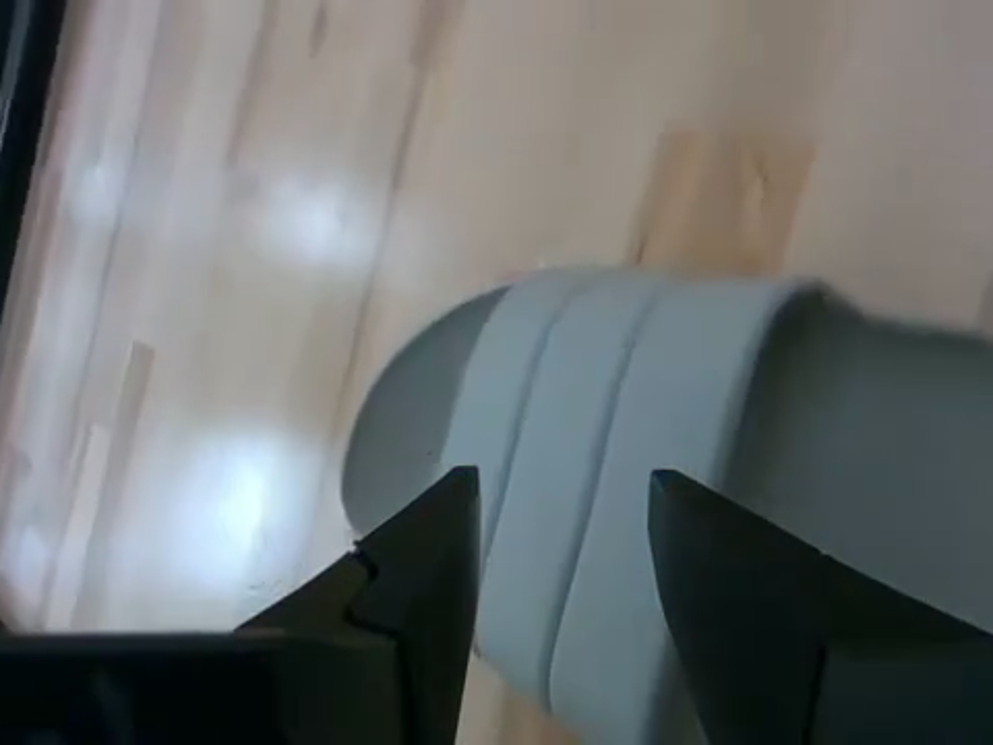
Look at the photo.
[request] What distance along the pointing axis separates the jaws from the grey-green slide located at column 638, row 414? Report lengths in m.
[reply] 0.017 m.
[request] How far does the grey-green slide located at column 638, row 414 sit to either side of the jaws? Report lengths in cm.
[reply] Right 1.4 cm.
